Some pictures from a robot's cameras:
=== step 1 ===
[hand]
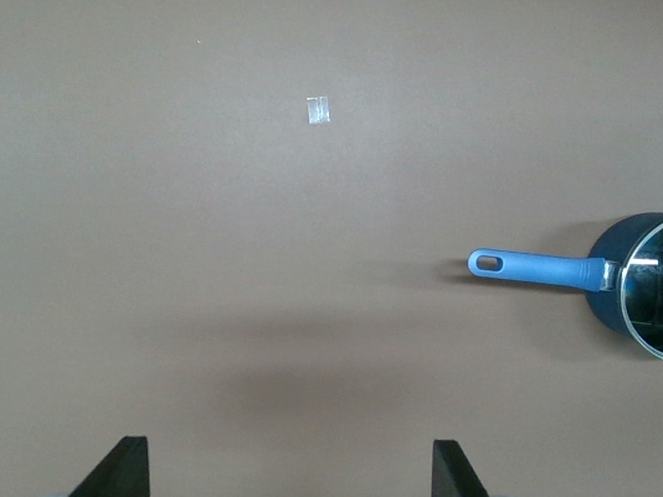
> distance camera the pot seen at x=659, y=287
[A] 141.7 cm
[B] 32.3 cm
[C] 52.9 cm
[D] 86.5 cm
[C]
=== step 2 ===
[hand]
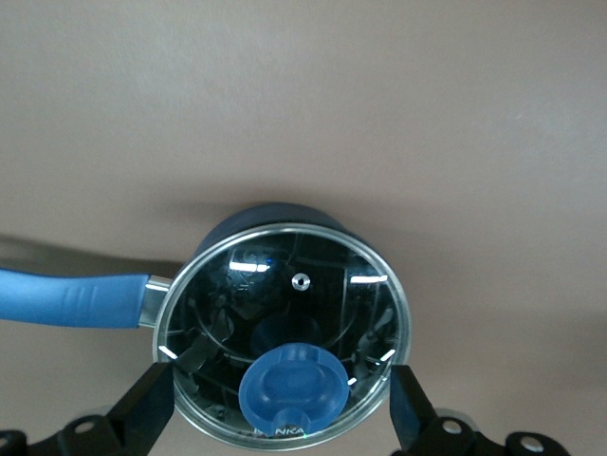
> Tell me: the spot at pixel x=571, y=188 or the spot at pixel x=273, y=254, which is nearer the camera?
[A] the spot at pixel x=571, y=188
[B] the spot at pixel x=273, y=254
[B]
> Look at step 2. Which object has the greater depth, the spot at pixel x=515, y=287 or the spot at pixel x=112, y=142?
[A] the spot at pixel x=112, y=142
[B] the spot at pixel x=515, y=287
[B]
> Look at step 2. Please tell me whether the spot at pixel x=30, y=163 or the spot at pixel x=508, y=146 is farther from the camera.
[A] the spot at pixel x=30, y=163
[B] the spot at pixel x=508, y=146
[B]
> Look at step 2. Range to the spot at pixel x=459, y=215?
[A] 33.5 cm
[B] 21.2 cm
[A]
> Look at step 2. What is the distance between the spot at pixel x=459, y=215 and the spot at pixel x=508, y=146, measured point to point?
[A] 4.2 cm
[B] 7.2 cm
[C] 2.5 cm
[B]
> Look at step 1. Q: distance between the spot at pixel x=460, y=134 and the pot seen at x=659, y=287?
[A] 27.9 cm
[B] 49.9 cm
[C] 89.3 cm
[A]
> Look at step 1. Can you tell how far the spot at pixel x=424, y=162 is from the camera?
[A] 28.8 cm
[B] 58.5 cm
[B]
